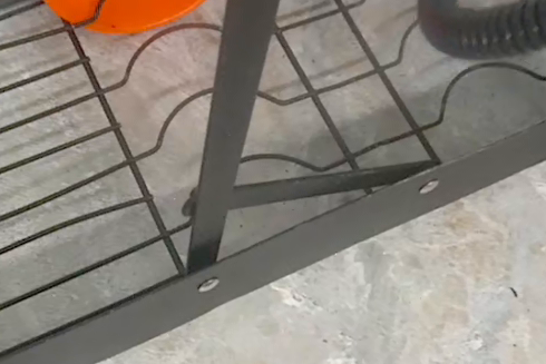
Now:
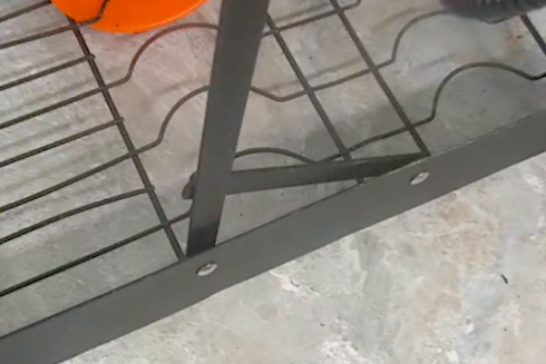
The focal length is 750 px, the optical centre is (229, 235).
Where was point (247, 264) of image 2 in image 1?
[248, 278]
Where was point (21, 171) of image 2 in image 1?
[13, 181]
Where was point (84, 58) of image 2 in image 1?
[78, 61]
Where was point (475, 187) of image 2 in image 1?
[483, 195]
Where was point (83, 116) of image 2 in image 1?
[77, 122]
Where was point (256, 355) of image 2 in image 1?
out of view
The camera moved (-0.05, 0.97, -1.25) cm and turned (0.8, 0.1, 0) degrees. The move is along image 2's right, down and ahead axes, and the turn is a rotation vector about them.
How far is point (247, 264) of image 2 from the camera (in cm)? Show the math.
Same point in image 1: (248, 278)
Lens distortion: small
With the camera's turn undone = (248, 278) rotated by (-0.8, -0.1, 0) degrees = (247, 289)
Shift in y = 289 − 264 = 25 px
Pixels from centre = 289 − 235 = 54 px
Depth = (focal length × move down − pixels from centre × move ahead) / shift = (750 × 0.97 − 54 × (-1.25)) / 25 = (727.5 − (-67.5)) / 25 = 795 / 25 = 31.8 cm
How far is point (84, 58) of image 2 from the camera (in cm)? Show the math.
Same point in image 1: (78, 61)
Lens distortion: small, but non-square pixels can throw off triangulation
Estimated depth ≈ 37.0 cm
